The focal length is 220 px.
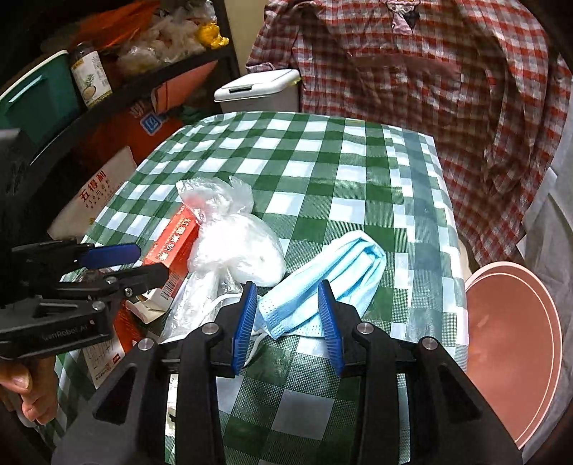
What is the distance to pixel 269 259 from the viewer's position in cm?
14.5

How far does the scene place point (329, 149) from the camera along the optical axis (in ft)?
0.876

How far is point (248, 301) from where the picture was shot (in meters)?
0.099

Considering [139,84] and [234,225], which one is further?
[139,84]

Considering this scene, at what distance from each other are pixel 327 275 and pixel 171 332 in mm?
114

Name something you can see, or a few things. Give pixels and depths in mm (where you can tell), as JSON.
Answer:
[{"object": "pink bin", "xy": [512, 343]}, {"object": "blue face mask", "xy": [351, 269], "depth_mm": 136}, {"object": "crumpled plastic bag", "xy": [233, 239], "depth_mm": 145}]

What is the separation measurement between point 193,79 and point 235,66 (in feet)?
0.617

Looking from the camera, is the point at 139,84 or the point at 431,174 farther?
the point at 139,84

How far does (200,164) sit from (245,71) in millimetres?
554

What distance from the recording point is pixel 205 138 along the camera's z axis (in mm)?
340

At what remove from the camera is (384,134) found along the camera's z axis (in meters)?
0.282

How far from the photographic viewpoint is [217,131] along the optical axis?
1.140 feet

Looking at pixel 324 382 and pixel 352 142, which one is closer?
pixel 324 382

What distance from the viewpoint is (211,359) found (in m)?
0.063

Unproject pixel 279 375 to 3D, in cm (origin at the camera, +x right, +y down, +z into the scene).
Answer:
(-0.5, 9.1, 12.1)

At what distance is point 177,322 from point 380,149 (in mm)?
291

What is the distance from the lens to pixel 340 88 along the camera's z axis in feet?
1.824

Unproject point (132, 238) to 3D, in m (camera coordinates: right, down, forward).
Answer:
(-0.184, 0.004, 0.215)
